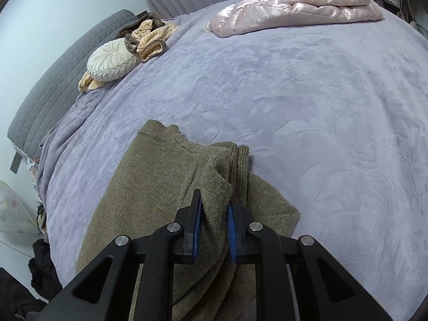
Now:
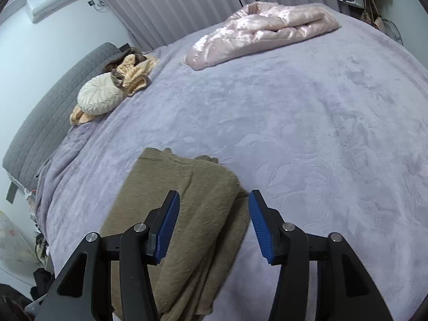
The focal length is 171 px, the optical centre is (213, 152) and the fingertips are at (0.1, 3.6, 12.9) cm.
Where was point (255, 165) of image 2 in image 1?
[302, 166]
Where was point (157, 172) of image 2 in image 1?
[158, 157]
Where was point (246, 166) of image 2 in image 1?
[289, 165]
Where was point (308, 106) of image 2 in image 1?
[365, 98]
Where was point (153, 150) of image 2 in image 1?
[157, 125]
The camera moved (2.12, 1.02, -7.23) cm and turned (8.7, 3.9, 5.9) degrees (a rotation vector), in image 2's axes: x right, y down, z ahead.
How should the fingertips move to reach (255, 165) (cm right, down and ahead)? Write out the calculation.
Match in image 1: (302, 166)
Lens distortion: too large to triangulate
Depth ≈ 22.5 cm
Right of the camera ≈ 5.7 cm
Down from the camera ≈ 1.8 cm
Offset = (right, down, depth) - fingertips = (5.7, 1.8, 22.5) - (0.1, 3.6, 12.9) = (5.6, -1.8, 9.6) cm
Would closing now pinch that exact spot? no
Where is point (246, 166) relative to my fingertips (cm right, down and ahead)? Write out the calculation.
Match in image 1: (289, 165)
Lens distortion: too large to triangulate
Depth ≈ 23.0 cm
Right of the camera = (x - centre x) × depth / focal length = (246 - 213) × 23.0 / 171 = 4.4 cm
Down from the camera = (y - centre y) × depth / focal length = (166 - 152) × 23.0 / 171 = 1.9 cm
Offset = (right, down, depth) - fingertips = (4.4, 1.9, 23.0) - (0.1, 3.6, 12.9) = (4.3, -1.7, 10.1) cm
Would closing now pinch that exact spot? no
